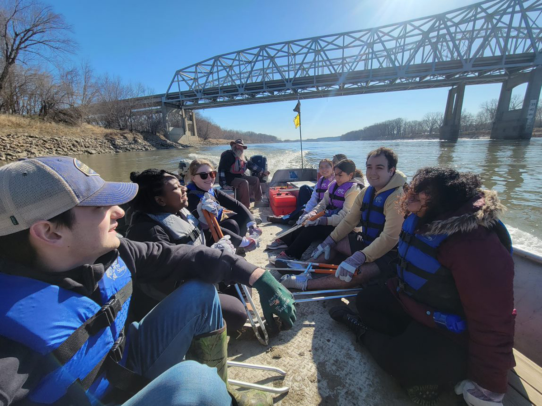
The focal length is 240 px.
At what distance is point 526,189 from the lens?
348 inches

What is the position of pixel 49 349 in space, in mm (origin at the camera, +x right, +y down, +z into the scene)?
(-669, 445, 720)

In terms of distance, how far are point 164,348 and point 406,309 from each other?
152 centimetres

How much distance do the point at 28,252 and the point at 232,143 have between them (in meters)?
4.98

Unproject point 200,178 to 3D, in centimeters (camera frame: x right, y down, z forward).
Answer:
(-85, -29, 288)

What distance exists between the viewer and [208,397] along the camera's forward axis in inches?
30.6

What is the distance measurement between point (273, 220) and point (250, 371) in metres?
3.08

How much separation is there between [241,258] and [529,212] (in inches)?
346

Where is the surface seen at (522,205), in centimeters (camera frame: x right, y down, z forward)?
(746, 7, 707)

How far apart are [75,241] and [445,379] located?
1928 millimetres

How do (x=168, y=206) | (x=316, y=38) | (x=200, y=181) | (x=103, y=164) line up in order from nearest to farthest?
(x=168, y=206), (x=200, y=181), (x=103, y=164), (x=316, y=38)

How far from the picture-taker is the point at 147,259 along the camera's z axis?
4.12ft

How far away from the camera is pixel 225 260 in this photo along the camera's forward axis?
1.33m

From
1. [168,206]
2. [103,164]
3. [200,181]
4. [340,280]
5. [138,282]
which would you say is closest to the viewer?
[138,282]

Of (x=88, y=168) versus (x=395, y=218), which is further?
(x=395, y=218)

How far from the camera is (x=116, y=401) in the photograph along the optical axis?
0.94 m

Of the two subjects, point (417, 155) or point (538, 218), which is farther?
point (417, 155)

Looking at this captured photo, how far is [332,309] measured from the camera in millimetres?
1986

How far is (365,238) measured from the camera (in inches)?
104

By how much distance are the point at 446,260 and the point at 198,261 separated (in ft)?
4.61

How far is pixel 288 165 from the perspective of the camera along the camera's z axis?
13.2m

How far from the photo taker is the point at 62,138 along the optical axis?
64.5 ft

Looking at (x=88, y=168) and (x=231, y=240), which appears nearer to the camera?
(x=88, y=168)
